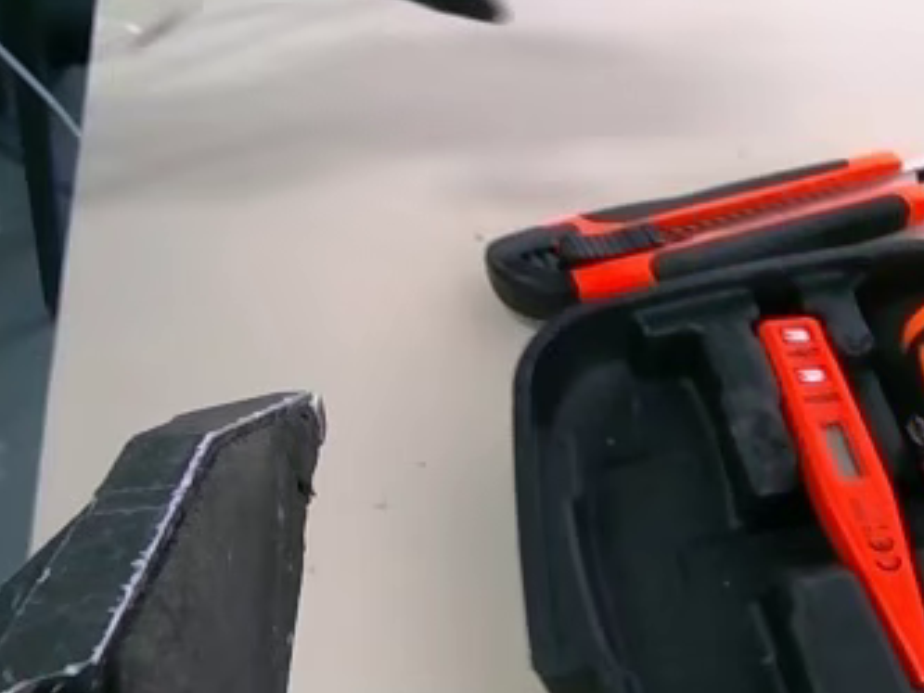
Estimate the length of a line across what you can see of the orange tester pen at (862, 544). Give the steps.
Actual size ≈ 1.6 cm
Opposite edges: (838, 555), (902, 527)
Apparent size = √((902 − 838)² + (555 − 527)²) = 70 px
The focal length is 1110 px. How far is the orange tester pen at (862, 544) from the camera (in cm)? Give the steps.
Distance from the camera = focal length × actual size ÷ apparent size = 1110 × 1.6 ÷ 70 = 25.4 cm
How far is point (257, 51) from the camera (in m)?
0.435
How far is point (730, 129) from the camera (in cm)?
38.5
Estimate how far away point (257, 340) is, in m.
0.329
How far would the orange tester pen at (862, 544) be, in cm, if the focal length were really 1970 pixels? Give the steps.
Distance from the camera = focal length × actual size ÷ apparent size = 1970 × 1.6 ÷ 70 = 45.0 cm
